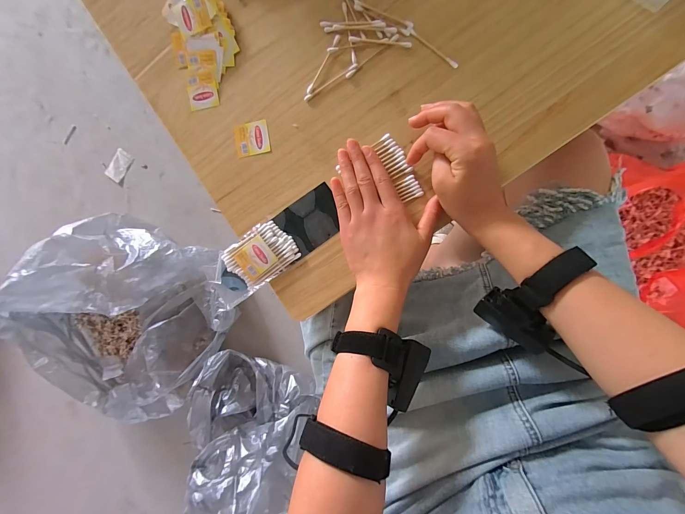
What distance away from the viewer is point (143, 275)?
2.746ft

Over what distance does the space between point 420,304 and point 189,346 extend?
750 millimetres

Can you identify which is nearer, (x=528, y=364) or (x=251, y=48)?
(x=528, y=364)

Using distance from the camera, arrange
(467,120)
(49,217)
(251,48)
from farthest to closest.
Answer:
1. (49,217)
2. (251,48)
3. (467,120)

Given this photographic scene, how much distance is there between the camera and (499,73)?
0.32m

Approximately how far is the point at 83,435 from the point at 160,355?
21.71 inches

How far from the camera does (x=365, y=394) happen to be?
0.25m

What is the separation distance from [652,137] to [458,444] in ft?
2.70

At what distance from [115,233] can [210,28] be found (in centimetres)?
74.2

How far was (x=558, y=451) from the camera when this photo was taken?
0.931ft

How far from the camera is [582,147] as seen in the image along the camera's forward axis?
369 mm

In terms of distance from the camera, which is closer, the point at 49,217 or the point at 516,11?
the point at 516,11

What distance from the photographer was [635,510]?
9.27 inches

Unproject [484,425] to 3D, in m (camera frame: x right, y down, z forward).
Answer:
(0.147, 0.175, 0.304)

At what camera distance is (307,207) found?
35.9cm

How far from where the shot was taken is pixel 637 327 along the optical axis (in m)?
0.21

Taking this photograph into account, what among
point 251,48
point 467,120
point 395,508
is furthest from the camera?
point 251,48

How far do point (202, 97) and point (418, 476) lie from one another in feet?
1.66

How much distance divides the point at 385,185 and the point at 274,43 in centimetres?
22.6

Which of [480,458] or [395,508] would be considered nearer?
[480,458]

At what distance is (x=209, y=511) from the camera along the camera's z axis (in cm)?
73.2

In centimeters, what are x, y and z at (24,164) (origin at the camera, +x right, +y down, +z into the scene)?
(-108.4, -31.4, 100.0)

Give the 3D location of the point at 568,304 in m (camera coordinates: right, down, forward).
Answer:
(0.187, 0.039, 0.242)
